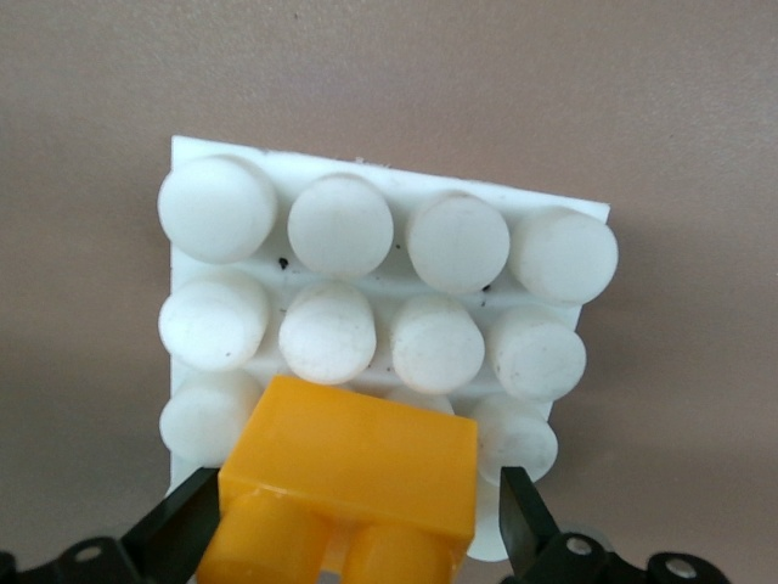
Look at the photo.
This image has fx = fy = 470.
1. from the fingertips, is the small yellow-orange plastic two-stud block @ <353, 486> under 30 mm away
no
